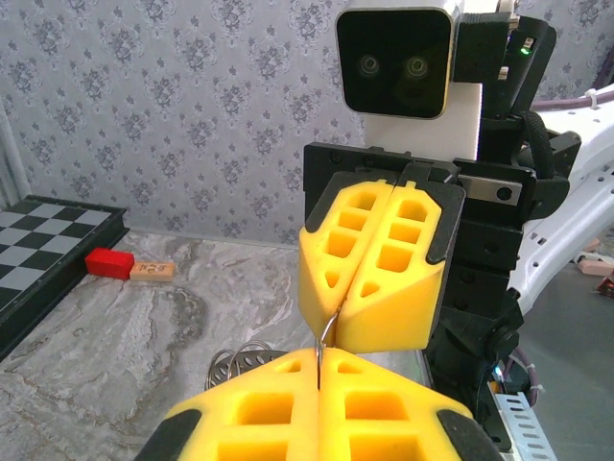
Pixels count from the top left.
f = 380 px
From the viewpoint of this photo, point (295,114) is 64 centimeters away.
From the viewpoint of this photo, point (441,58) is 13 centimeters away.
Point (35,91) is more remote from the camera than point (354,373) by 55 centimeters.
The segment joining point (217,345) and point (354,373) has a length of 44 centimeters.
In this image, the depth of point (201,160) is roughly 69 centimeters.
